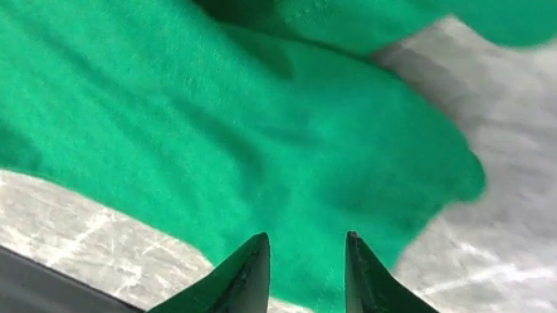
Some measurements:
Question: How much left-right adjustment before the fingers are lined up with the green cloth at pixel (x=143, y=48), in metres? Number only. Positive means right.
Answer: -0.040

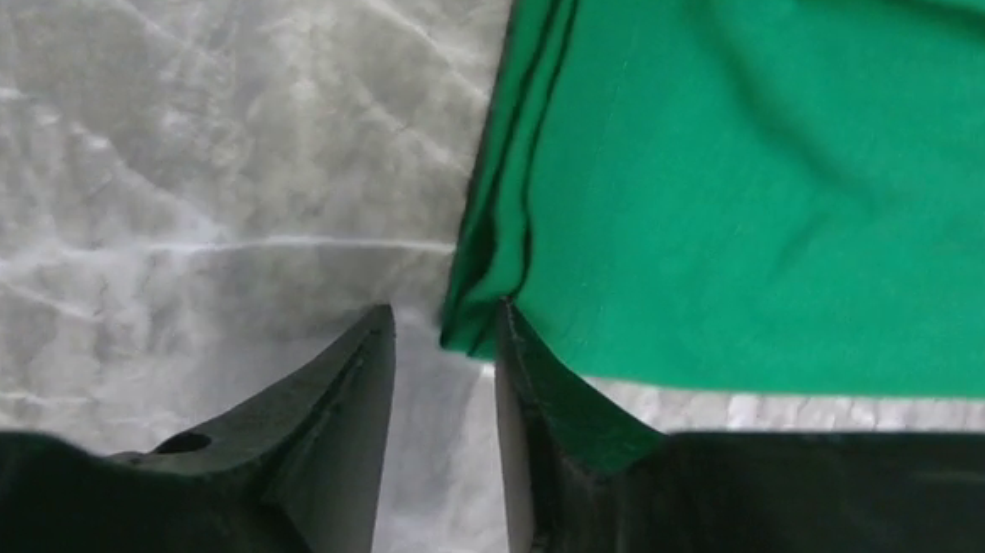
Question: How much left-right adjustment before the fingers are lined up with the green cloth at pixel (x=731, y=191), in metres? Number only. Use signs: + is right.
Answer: 0.067

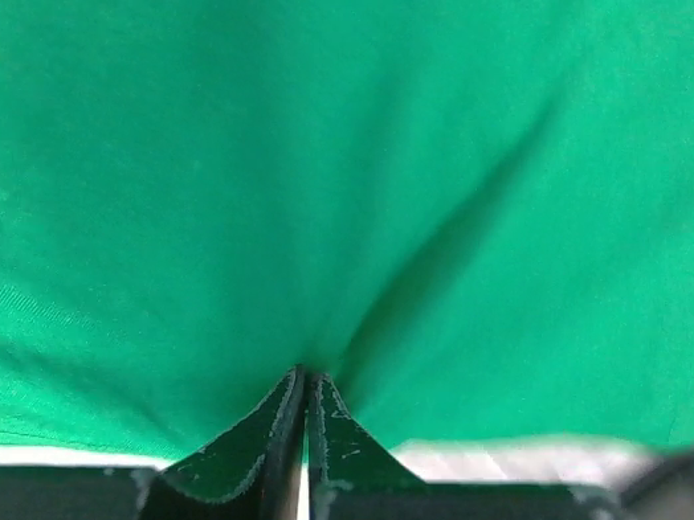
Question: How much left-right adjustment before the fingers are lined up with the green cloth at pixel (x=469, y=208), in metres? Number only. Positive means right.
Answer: 0.045

